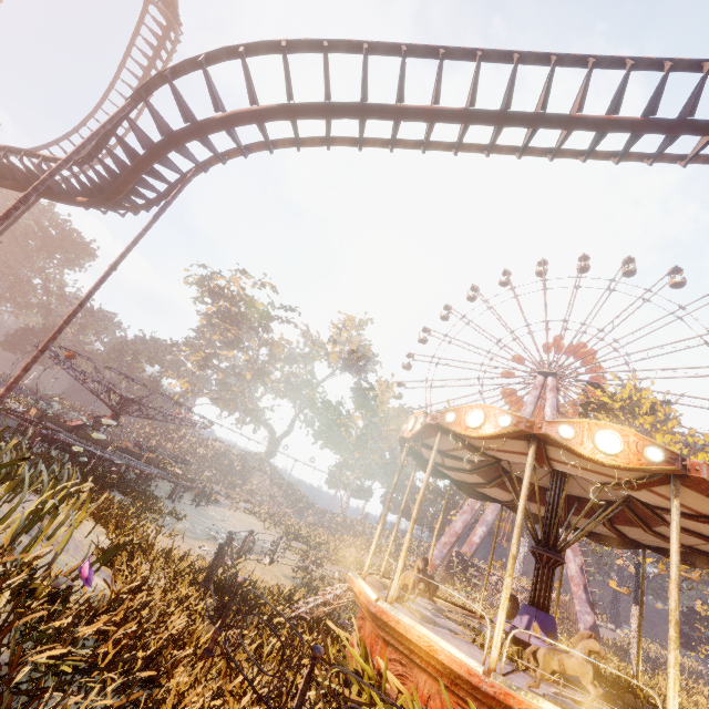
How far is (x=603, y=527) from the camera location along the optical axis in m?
9.56

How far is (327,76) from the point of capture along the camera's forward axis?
8.43 m

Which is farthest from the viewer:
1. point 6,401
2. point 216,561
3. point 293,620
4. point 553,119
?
point 6,401

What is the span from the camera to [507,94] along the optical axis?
28.9ft

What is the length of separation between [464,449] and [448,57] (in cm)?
948

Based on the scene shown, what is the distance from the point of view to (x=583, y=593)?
100.0 ft

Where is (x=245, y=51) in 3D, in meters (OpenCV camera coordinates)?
(-2.56, -7.11, 8.32)

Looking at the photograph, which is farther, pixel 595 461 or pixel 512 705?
pixel 595 461

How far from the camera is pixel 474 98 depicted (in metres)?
8.84

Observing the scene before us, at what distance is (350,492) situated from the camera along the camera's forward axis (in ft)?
252

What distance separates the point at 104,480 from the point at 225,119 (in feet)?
45.0

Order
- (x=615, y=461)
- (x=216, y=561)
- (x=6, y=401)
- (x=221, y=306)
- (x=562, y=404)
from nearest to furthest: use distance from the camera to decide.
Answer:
(x=615, y=461) < (x=216, y=561) < (x=6, y=401) < (x=562, y=404) < (x=221, y=306)

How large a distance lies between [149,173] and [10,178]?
8752mm

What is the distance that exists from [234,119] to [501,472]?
11.0m

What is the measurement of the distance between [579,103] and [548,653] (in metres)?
11.6

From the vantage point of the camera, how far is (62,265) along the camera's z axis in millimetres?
64562

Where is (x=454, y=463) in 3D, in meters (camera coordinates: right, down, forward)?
(2.73, 2.97, 9.66)

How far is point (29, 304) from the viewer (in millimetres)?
57562

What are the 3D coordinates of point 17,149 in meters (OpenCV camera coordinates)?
(-12.59, -7.67, 13.23)

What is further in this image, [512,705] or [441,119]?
[441,119]

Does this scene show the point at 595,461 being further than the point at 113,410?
No

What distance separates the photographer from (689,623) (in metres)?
41.0

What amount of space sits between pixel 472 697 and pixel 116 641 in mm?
4556
